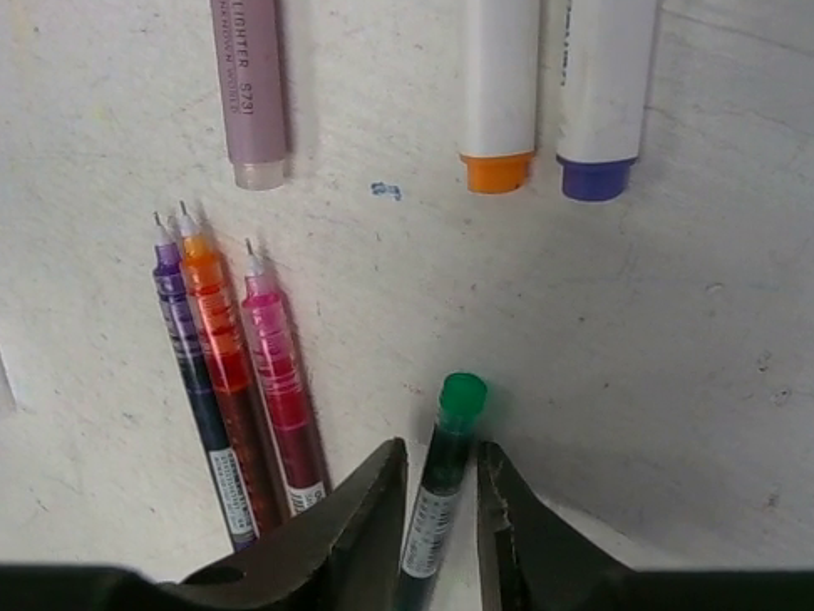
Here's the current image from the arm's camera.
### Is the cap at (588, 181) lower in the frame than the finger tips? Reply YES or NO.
NO.

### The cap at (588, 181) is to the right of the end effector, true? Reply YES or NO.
YES

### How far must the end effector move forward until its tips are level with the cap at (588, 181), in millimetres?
About 8 millimetres.

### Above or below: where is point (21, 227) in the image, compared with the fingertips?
In the image, point (21, 227) is above the fingertips.

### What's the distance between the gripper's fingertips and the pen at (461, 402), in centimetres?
Around 1.6 centimetres, I'd say.

